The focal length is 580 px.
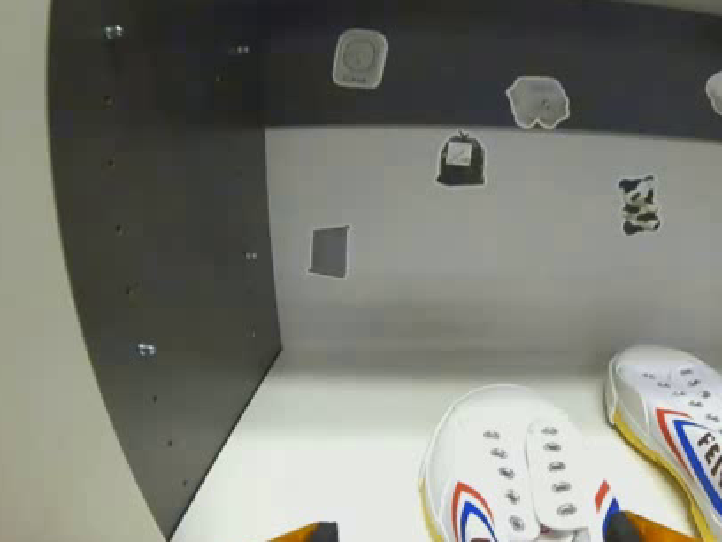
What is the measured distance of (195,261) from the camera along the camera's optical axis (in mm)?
322

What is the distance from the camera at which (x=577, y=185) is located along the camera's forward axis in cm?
40.8

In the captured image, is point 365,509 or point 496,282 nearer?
point 365,509

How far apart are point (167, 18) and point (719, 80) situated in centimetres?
39.8

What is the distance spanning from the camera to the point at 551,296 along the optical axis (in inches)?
17.40

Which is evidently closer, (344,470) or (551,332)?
(344,470)

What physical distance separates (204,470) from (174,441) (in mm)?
47

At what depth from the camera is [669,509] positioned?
25.5cm

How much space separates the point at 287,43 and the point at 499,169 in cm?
19.9

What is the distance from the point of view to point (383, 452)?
34.3cm

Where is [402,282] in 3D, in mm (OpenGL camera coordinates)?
(33, -11, -456)

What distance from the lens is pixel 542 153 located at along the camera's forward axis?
0.405m

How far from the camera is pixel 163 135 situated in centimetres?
27.2

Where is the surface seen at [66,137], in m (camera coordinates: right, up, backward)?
(-0.113, 0.055, -0.188)

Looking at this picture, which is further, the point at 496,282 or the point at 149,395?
the point at 496,282

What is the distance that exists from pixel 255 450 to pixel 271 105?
285mm

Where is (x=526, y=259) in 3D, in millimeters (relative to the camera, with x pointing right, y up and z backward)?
(131, 11, -435)

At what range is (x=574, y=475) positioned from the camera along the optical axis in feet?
0.808

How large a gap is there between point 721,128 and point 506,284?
9.12 inches

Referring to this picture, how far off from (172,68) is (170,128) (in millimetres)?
36

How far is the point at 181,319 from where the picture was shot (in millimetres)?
304
